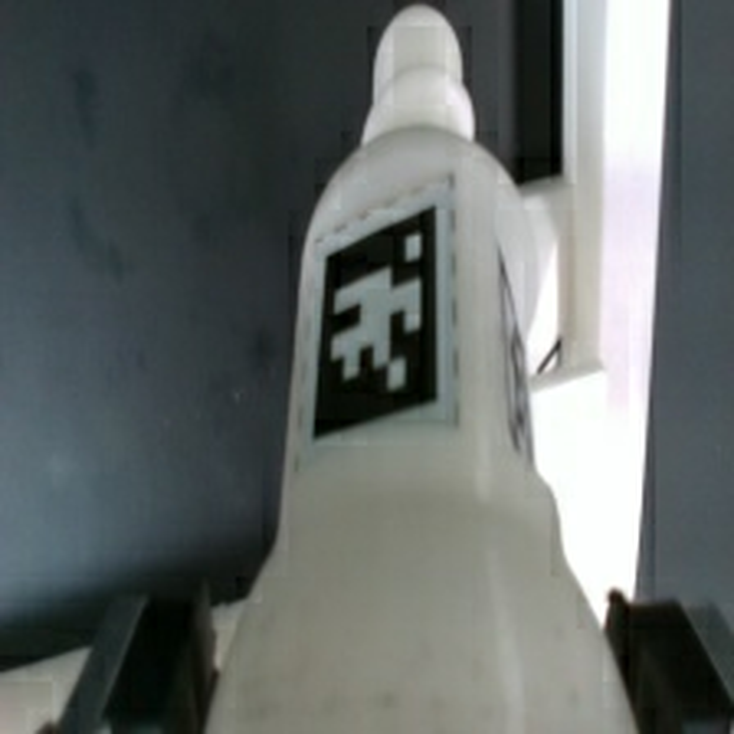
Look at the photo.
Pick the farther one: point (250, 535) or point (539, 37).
point (250, 535)
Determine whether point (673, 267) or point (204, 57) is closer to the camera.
point (204, 57)
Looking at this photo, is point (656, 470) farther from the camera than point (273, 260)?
yep
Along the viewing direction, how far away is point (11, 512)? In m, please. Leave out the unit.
0.206
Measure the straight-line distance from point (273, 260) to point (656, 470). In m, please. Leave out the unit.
0.178
